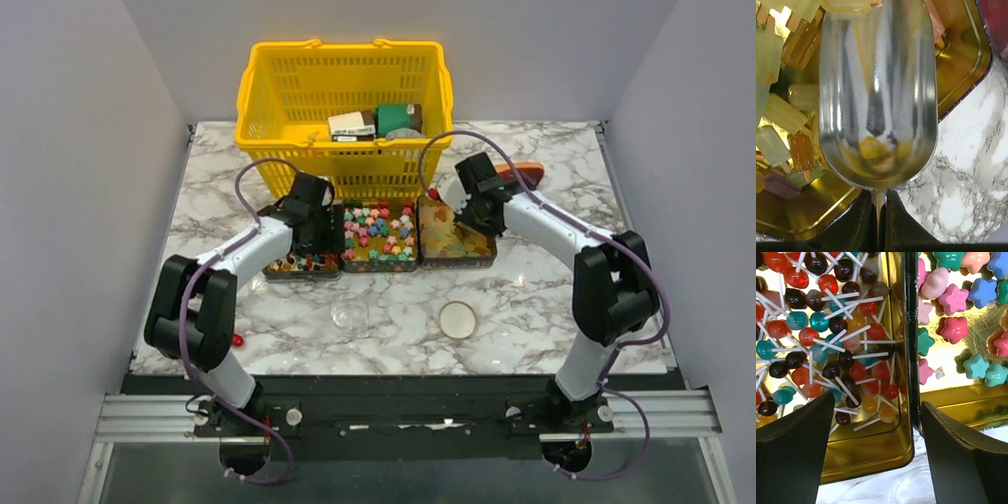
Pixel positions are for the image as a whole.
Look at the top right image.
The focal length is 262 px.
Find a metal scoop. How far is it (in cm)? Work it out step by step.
Pixel: (876, 86)
Endpoints: (820, 94), (936, 94)
Span in pixels = 936 − 820 = 116 px
True span ≈ 5.5 cm
Depth = focal length × true span / span in pixels = 262 × 5.5 / 116 = 12.4 cm
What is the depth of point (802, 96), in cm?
15.9
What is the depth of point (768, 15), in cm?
13.2
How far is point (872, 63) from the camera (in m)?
0.12
